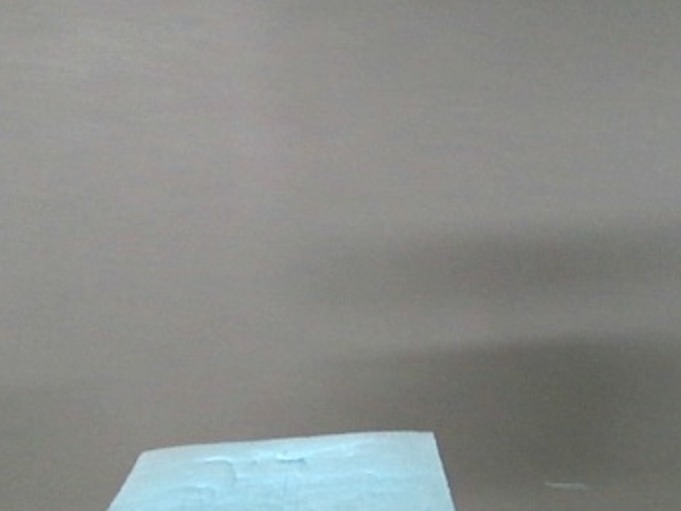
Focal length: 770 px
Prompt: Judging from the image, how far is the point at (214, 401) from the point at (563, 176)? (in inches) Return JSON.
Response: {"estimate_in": 7.9}

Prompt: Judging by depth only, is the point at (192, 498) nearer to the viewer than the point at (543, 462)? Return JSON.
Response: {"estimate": true}

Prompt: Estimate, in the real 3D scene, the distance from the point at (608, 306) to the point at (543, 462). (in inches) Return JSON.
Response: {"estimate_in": 3.4}

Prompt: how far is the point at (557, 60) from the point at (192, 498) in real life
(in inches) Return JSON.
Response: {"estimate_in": 11.3}

